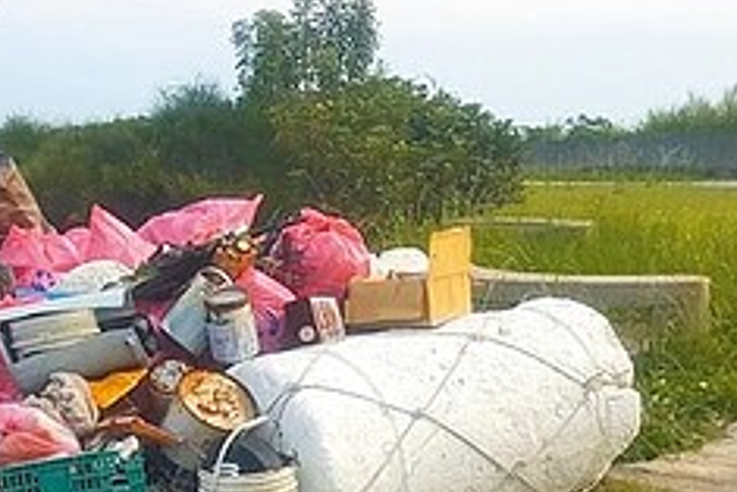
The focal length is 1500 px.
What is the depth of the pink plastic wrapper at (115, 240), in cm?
590.6
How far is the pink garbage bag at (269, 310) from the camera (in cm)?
510.4
